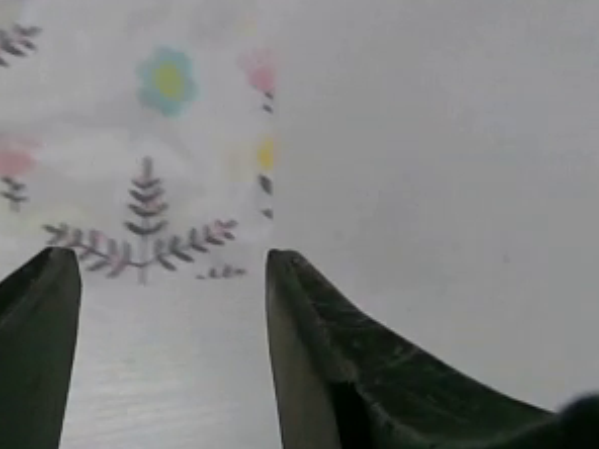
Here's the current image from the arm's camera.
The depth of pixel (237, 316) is 0.336 m.
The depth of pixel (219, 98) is 0.310 m.
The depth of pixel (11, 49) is 0.265 m.
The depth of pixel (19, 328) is 0.106 m.
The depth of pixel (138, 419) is 0.323 m.
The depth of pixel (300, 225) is 0.341 m.
